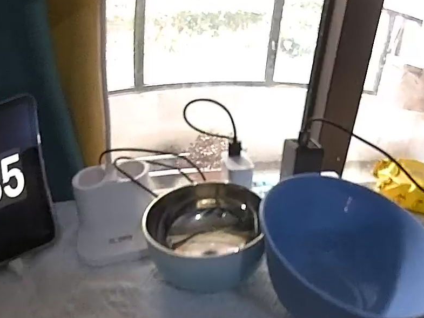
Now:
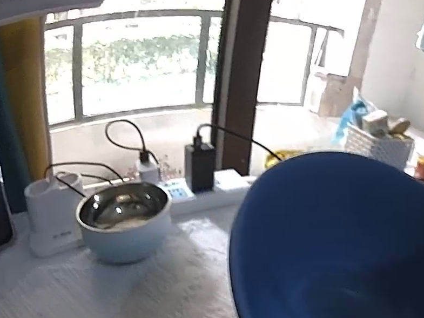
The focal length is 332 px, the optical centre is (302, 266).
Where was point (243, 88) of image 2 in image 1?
[348, 76]
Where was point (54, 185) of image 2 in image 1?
[112, 175]
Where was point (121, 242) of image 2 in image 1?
[203, 270]
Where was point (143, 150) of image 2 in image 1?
[234, 141]
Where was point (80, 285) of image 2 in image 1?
[144, 315]
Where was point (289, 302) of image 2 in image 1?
out of view
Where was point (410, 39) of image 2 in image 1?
out of view
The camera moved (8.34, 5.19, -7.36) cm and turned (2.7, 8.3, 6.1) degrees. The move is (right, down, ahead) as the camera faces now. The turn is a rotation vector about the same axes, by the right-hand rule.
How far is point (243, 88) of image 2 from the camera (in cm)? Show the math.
Same point in image 1: (348, 76)
Lens distortion: too large to triangulate
Depth: about 55.0 cm
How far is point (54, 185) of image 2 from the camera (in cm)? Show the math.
Same point in image 1: (112, 175)
Lens distortion: too large to triangulate
Depth: about 35.3 cm
